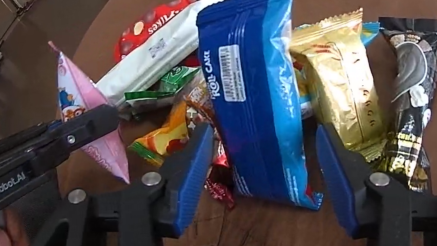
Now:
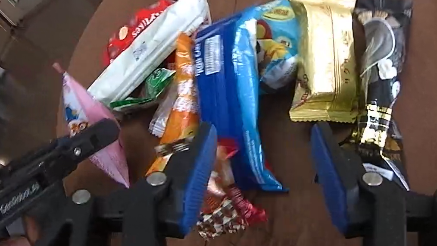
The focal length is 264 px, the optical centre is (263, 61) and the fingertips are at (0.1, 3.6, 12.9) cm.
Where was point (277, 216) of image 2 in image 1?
[298, 233]
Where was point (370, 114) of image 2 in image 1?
[401, 143]
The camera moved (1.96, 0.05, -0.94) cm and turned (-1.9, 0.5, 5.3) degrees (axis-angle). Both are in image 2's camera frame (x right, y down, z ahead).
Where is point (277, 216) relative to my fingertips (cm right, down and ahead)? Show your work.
Match in image 1: (298, 233)
Lens distortion: too large to triangulate
Estimated depth ≈ 15.0 cm
Right of the camera ≈ 0.9 cm
Down from the camera ≈ 10.0 cm
Offset = (right, down, depth) − fingertips = (0.9, 10.0, 15.0) − (0.1, 3.6, 12.9) = (0.8, 6.4, 2.1) cm
Between the fingers? no
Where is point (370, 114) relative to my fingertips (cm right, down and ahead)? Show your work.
Match in image 1: (401, 143)
Lens distortion: too large to triangulate
Estimated depth ≈ 14.0 cm
Right of the camera ≈ 6.1 cm
Down from the camera ≈ 3.0 cm
Offset = (right, down, depth) − fingertips = (6.1, 3.0, 14.0) − (0.1, 3.6, 12.9) = (6.0, -0.6, 1.1) cm
Between the fingers? no
